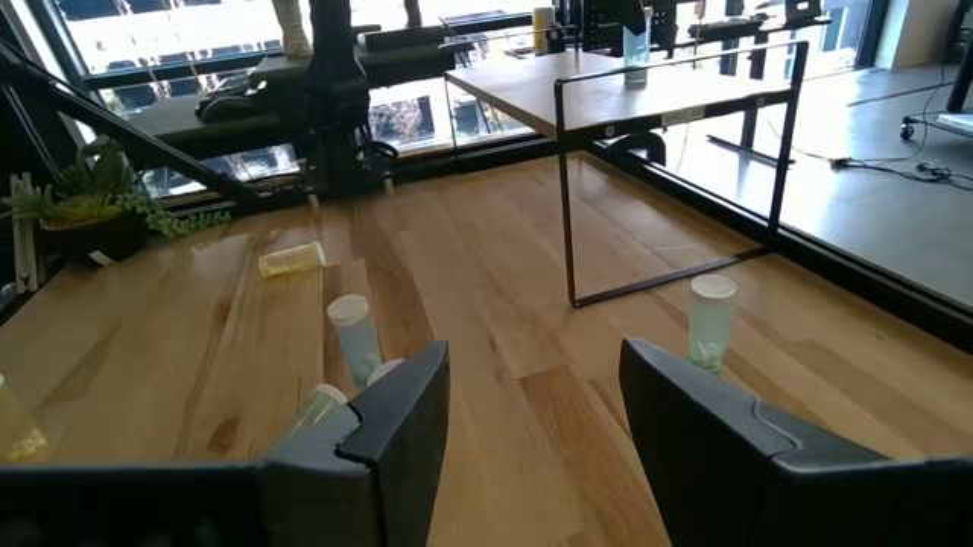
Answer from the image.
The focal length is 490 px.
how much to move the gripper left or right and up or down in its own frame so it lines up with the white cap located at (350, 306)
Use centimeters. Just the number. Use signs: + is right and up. (-11.1, -8.2)
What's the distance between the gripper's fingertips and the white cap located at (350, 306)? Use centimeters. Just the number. 25.1
